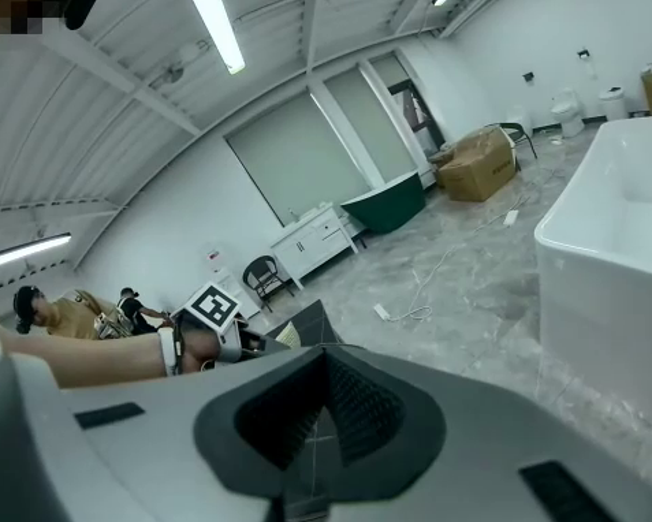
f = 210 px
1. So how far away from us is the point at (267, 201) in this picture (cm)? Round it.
Somewhere near 311 cm.
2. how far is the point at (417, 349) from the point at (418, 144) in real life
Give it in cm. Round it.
About 341 cm, straight-line.
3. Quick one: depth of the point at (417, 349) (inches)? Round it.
Its depth is about 44 in.
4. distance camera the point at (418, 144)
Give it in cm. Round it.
Around 309 cm.
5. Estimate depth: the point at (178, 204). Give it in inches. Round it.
The point at (178, 204) sits about 112 in away.
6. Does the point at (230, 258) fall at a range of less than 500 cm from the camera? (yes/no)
yes
